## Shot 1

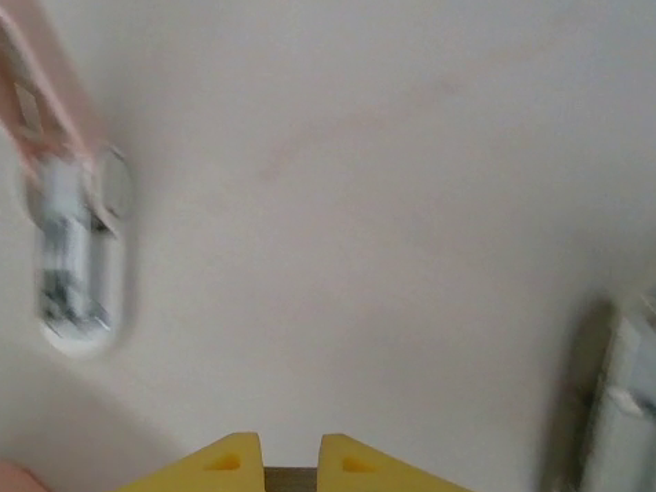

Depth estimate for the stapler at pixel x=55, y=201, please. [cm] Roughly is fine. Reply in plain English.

The depth at the stapler at pixel x=55, y=201 is 16 cm.

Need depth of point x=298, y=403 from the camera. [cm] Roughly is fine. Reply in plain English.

From where the picture was taken, point x=298, y=403 is about 16 cm away.

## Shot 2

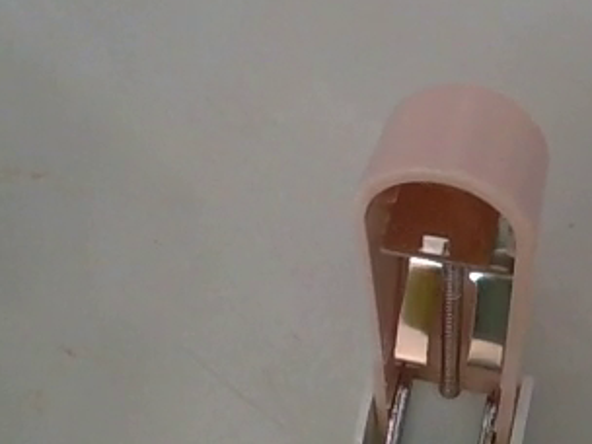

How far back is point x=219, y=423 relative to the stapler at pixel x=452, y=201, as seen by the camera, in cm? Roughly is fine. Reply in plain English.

Behind the stapler at pixel x=452, y=201, at a greater camera distance, sits point x=219, y=423, by 7 cm.

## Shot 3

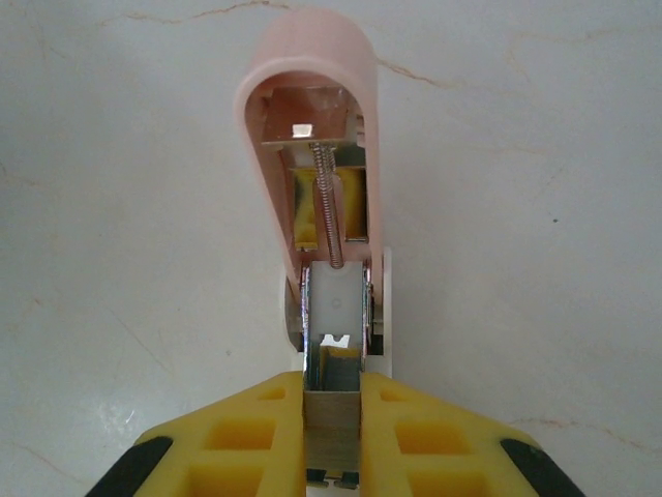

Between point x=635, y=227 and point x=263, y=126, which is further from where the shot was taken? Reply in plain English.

Comparing how far point x=263, y=126 and point x=635, y=227 are from the camera, the farther is point x=635, y=227.

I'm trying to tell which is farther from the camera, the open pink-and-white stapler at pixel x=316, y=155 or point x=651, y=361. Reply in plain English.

Comparing point x=651, y=361 and the open pink-and-white stapler at pixel x=316, y=155, the more distant object is point x=651, y=361.

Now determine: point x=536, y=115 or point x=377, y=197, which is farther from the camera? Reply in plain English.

In terms of distance to the camera, between point x=536, y=115 and point x=377, y=197 the larger belongs to point x=536, y=115.

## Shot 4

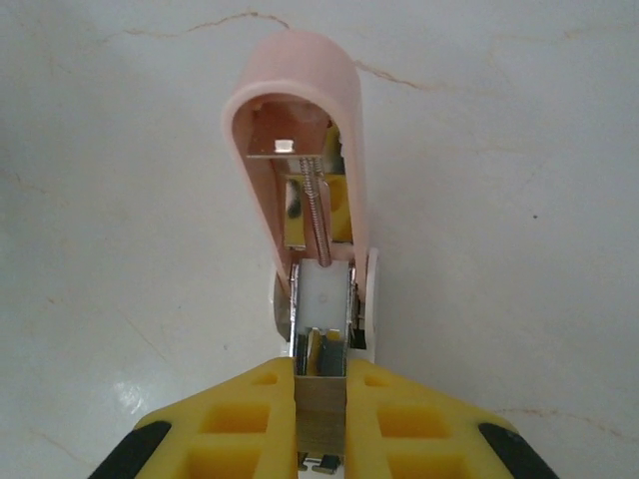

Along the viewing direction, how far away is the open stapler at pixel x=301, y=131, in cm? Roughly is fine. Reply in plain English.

Looking through the camera, the open stapler at pixel x=301, y=131 is about 7 cm away.

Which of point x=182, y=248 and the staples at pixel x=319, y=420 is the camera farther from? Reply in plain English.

Of the two, point x=182, y=248 and the staples at pixel x=319, y=420, the farther is point x=182, y=248.

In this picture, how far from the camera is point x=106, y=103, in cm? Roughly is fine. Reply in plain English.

The camera's distance to point x=106, y=103 comes out to 15 cm.

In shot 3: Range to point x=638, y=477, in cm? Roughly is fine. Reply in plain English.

As far as I can tell, point x=638, y=477 is 10 cm from the camera.

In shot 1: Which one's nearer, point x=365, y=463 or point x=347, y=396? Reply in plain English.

When point x=365, y=463 and point x=347, y=396 are compared by distance to the camera, the closer is point x=365, y=463.

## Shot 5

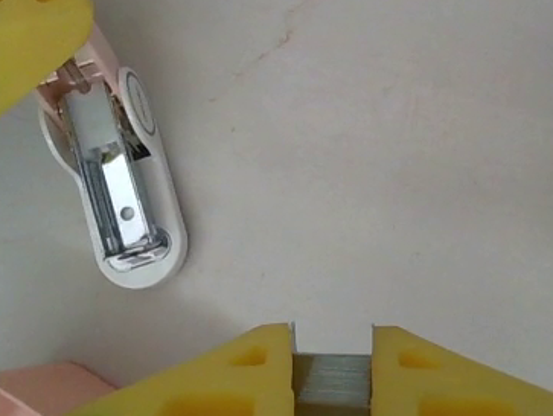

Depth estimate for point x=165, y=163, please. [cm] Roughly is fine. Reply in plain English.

The camera sees point x=165, y=163 at a depth of 20 cm.

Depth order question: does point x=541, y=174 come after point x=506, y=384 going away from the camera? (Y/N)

Y

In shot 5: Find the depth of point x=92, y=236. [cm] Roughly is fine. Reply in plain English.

Point x=92, y=236 appears at a camera distance of 19 cm.

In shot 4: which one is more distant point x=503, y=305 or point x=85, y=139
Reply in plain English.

Out of point x=503, y=305 and point x=85, y=139, the one further from the camera is point x=85, y=139.

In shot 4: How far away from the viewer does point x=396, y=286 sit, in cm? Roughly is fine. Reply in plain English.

The camera sees point x=396, y=286 at a depth of 12 cm.

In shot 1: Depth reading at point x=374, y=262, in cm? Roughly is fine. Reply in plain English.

Point x=374, y=262 appears at a camera distance of 17 cm.

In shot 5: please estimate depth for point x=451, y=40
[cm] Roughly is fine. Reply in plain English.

The distance from the camera to point x=451, y=40 is 18 cm.

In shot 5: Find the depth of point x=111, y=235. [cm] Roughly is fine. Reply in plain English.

The photo places point x=111, y=235 at a depth of 19 cm.

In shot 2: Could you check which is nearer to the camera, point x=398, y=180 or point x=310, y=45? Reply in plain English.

From the camera's viewpoint, the closer of point x=398, y=180 and point x=310, y=45 is point x=398, y=180.

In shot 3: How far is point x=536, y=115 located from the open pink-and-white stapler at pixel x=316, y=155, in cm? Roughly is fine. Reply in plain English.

The estimated distance from the open pink-and-white stapler at pixel x=316, y=155 to point x=536, y=115 is 9 cm.

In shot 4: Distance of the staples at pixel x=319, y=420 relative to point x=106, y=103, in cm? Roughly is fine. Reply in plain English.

The segment joining point x=106, y=103 and the staples at pixel x=319, y=420 has a length of 14 cm.

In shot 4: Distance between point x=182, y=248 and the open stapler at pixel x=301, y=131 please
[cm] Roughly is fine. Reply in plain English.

The distance separating point x=182, y=248 and the open stapler at pixel x=301, y=131 is roughly 8 cm.

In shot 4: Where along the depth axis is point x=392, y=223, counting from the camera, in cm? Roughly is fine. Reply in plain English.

Seen from the camera, point x=392, y=223 lies at a depth of 12 cm.

